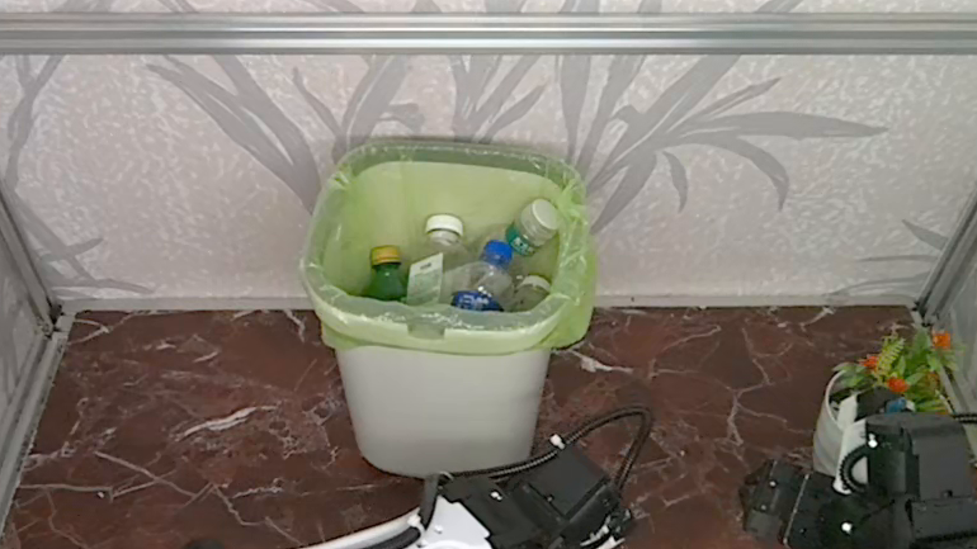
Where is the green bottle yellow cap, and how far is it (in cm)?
(390, 282), 103.2 cm
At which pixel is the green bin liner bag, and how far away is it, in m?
(367, 195), 0.968 m
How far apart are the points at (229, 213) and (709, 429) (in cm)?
65.1
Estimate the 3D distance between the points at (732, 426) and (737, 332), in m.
0.16
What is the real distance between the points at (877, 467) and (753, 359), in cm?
54.2
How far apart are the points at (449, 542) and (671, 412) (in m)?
0.60
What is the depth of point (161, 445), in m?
1.10
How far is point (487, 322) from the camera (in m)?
0.80
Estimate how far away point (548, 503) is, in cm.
71.1
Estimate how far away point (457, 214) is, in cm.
100.9
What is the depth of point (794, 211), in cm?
118.8
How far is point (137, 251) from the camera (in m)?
1.22
